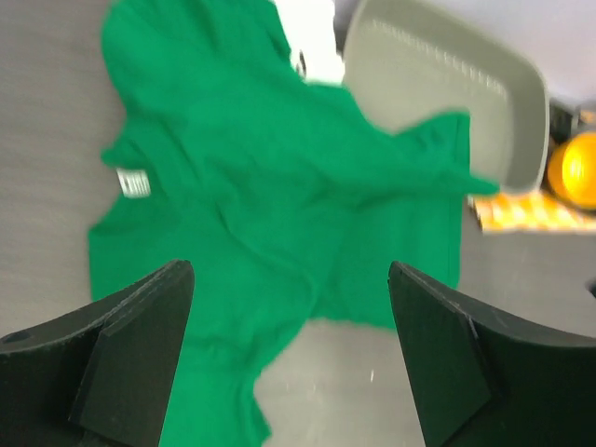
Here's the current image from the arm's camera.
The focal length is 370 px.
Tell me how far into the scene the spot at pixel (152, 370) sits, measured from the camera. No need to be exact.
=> 0.11 meters
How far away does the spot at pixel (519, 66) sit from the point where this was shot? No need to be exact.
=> 0.59 meters
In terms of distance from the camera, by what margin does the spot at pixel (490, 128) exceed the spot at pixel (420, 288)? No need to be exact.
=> 0.49 meters
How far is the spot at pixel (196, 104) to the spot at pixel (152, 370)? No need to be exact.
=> 0.32 meters
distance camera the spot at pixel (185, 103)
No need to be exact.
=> 0.36 meters
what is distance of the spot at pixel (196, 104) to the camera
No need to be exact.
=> 0.37 meters
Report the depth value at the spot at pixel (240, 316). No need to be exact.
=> 0.42 meters
